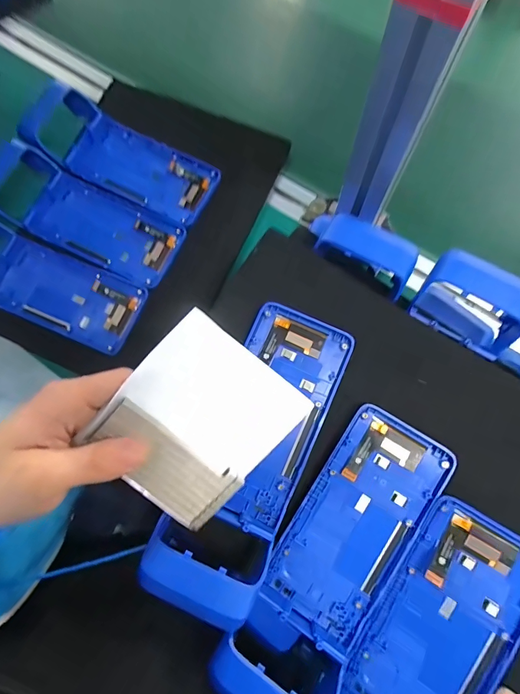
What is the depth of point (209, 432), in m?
0.233
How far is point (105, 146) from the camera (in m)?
0.417
